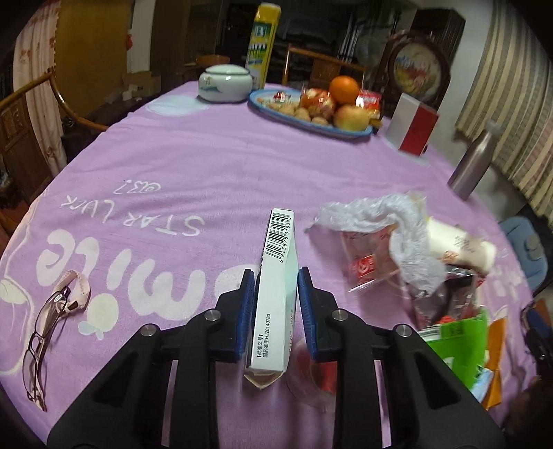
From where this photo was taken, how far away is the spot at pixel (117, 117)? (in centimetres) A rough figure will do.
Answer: Around 116 centimetres
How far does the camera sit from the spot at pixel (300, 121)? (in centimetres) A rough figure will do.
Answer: Around 37 centimetres
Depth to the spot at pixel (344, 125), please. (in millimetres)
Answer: Around 414 millimetres
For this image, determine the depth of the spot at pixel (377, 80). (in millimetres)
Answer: Around 441 millimetres
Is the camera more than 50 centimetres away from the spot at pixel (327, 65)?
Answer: Yes
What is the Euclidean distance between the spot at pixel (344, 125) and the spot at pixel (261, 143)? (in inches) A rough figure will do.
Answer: Around 8 inches
